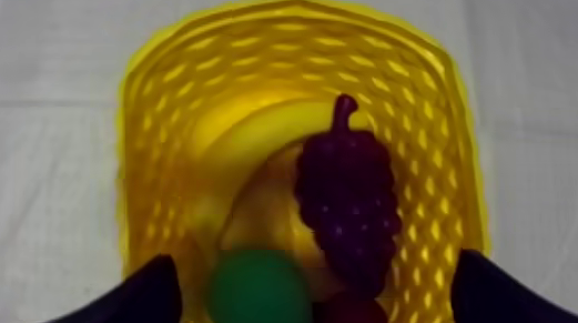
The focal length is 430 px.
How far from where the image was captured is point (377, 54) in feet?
0.758

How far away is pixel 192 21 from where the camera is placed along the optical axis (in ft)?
0.651

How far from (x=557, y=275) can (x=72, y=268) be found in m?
0.376

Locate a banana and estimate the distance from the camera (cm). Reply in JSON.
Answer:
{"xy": [262, 134], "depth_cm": 26.8}

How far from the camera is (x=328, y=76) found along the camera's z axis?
25.4 centimetres

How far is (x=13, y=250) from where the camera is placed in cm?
26.1

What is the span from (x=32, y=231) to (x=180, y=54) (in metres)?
0.174

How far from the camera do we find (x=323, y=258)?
25.8cm

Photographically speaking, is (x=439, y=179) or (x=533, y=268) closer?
(x=439, y=179)

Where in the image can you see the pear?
[257, 305]

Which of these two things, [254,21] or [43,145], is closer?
[254,21]

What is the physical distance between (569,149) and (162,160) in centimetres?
33.4

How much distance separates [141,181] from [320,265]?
123 millimetres

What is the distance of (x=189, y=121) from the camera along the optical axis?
0.240 meters

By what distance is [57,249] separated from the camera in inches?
10.46

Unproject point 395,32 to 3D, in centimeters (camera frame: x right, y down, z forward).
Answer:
(5.5, -6.9, 21.6)

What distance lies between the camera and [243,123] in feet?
0.878

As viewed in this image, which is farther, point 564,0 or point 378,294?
point 564,0

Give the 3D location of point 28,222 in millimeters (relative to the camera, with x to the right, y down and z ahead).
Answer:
(-188, 41, 267)
